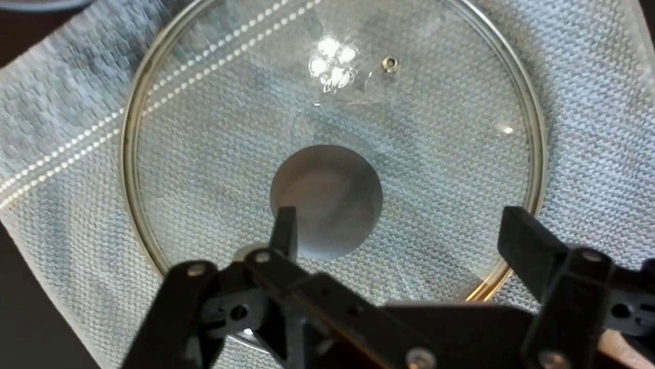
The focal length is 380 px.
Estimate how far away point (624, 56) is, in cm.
21.2
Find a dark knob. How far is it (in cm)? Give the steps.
Location: (335, 200)
Opposite edges: (297, 151), (359, 246)
Size in the image = sqrt((359 - 297)**2 + (246 - 151)**2) = 113 px
True size ~ 6.1 cm
Depth = focal length * true size / size in the image = 380 * 6.1 / 113 = 20.5 cm
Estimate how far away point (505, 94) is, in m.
0.222
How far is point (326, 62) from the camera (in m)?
0.221
